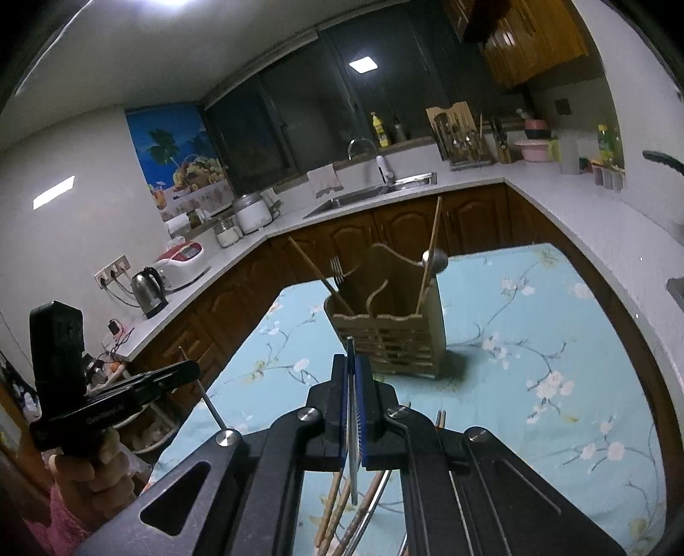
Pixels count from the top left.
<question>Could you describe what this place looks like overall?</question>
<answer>This is a kitchen with a pale countertop running around the walls above dark wooden cabinets, and dark windows behind the sink. A table with a light blue floral cover stands in the middle, holding a utensil holder and some loose, thin utensils. Black gripper jaws reach in from the bottom, and small appliances line the counter on the left.</answer>
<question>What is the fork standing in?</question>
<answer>The fork is standing in the tan utensil holder on the table.</answer>
<question>Find the distance between the rice cooker near (x=181, y=261) and the camera.</question>
<answer>45.5 inches</answer>
<question>Tell me how far it is between the spoon near (x=435, y=260) and point (x=401, y=513).</question>
<answer>12.2 inches</answer>
<question>Of the kettle near (x=147, y=291) and the spoon near (x=435, y=260), which sits deeper in the scene?</question>
<answer>the kettle</answer>
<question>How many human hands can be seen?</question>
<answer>One hand is visible, at the lower left.</answer>
